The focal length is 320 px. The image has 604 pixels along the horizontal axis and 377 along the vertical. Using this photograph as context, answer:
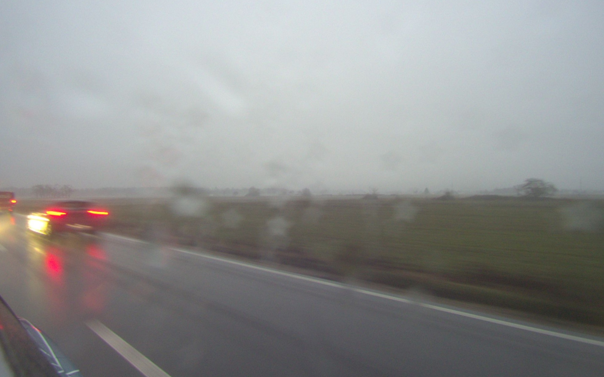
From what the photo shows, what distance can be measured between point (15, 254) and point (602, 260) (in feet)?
61.7

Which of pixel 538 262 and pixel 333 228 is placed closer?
pixel 538 262

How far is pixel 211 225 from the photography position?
27603 millimetres

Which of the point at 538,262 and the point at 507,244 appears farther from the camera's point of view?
the point at 507,244

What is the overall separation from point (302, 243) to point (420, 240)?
247 inches

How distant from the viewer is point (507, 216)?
1432 inches

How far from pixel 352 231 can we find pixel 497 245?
8.42 m

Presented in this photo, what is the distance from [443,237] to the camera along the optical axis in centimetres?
1820

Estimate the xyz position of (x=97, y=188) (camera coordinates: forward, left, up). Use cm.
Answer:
(970, 633, 2)

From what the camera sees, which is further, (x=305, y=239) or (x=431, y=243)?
(x=305, y=239)

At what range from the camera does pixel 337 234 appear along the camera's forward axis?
2008 cm

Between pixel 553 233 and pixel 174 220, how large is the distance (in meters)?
32.6

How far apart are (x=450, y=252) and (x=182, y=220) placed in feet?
87.2

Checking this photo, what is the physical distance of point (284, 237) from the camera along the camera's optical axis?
19.3 metres

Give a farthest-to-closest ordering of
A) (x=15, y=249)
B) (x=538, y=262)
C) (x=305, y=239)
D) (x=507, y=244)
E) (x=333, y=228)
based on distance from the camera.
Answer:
(x=333, y=228), (x=305, y=239), (x=507, y=244), (x=538, y=262), (x=15, y=249)

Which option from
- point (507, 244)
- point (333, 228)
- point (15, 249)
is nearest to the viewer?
point (15, 249)

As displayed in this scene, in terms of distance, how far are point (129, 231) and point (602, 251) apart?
18513 mm

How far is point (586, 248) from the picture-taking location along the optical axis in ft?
46.4

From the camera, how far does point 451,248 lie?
48.3ft

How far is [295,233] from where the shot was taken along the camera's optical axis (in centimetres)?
2091

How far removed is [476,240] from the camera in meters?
16.8

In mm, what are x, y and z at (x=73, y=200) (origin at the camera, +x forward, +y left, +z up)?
(9402, 6857, -366)

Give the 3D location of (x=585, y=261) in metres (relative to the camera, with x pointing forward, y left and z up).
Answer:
(11.80, -10.44, -2.60)
